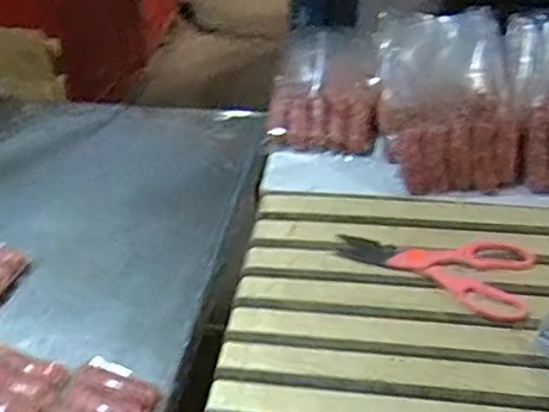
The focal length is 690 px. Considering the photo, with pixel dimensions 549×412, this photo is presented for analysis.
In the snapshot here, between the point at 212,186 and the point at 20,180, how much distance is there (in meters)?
0.270

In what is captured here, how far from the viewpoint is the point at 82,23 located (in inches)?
76.17

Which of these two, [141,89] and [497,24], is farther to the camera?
[141,89]

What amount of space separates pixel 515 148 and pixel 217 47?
6.506 feet

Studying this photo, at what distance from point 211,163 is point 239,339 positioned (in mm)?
365

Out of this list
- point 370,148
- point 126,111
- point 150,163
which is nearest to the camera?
point 370,148

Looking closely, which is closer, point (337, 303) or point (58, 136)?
point (337, 303)

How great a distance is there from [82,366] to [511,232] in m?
0.474

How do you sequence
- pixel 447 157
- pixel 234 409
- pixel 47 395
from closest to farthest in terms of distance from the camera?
1. pixel 234 409
2. pixel 47 395
3. pixel 447 157

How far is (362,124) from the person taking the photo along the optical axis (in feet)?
2.855

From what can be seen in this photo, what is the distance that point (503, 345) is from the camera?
0.635m

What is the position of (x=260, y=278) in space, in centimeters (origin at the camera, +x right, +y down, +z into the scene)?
(-1.5, 7.5, 71.7)

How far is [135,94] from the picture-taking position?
2137 millimetres

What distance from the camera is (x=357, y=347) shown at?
0.643m

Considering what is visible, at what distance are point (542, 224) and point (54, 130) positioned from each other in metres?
0.698

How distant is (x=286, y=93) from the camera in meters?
0.885

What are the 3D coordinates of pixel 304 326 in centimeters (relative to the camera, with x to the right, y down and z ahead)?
(2.8, 11.5, 66.2)

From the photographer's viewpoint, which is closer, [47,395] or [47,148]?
[47,395]

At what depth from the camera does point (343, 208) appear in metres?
0.786

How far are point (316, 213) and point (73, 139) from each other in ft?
1.384

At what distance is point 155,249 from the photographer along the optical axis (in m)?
0.852

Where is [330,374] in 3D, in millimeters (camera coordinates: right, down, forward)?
(50, 151, 620)

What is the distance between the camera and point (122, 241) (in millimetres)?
857
